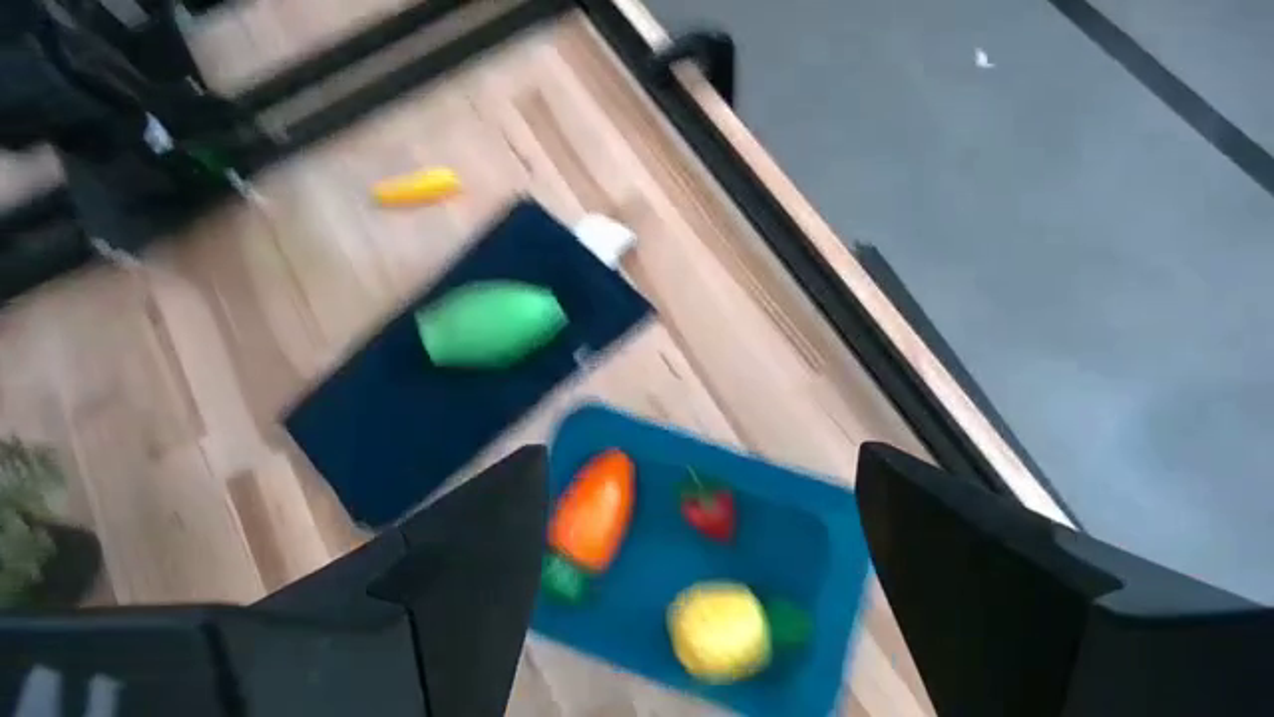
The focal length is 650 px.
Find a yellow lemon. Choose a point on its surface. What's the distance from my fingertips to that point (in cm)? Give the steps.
Where the fingertips would meet: at (712, 469), depth: about 10.9 cm
Yellow lemon: at (721, 628), depth: about 34.0 cm
Forward = object depth - fingertip depth = 34.0 - 10.9 = 23.1 cm
Right of the fingertips: about 2.7 cm
Down from the fingertips: about 12.3 cm
Straight-line distance = sqrt(forward^2 + right^2 + down^2) = sqrt(23.1^2 + 2.7^2 + 12.3^2) = 26.3 cm
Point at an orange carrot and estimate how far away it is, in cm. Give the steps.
Location: (590, 506)
Edge pixels: (571, 563), (618, 451)
Size in pixels = sqrt((618 - 571)^2 + (563 - 451)^2) = 121 px
True size: about 7.1 cm
Depth = focal length * true size / size in pixels = 650 * 7.1 / 121 = 38.1 cm
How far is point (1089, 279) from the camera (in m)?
1.338
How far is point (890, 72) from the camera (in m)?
1.540
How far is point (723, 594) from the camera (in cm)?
35.6
